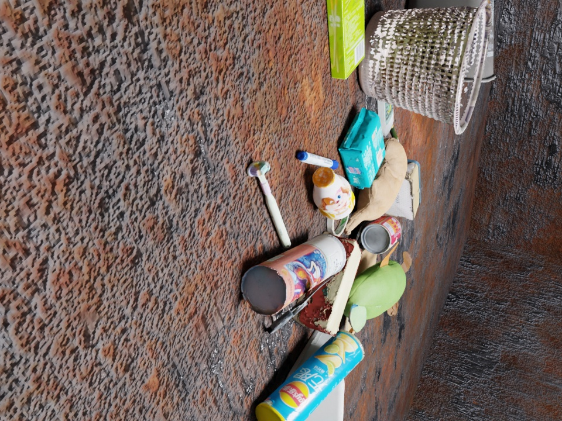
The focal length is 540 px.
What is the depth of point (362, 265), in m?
1.178
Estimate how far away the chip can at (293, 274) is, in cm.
79.2
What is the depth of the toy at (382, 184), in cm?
109.8
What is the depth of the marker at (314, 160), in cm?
84.1
